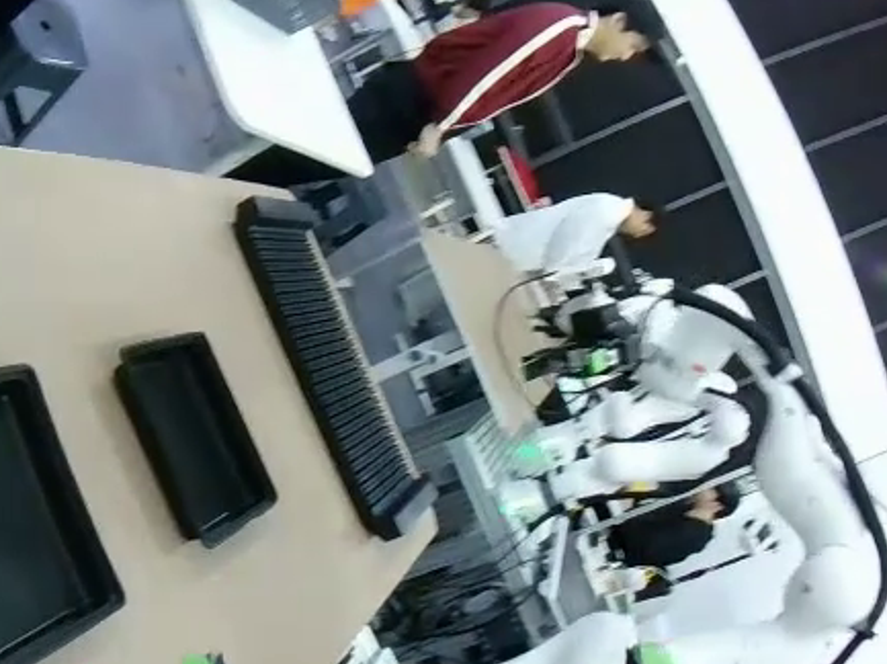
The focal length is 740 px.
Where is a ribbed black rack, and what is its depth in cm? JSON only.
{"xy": [390, 494], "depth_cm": 102.1}
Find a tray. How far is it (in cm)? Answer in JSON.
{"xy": [21, 562], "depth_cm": 46.8}
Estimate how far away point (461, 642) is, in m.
2.306
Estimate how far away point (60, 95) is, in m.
1.378
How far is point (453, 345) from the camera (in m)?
2.089
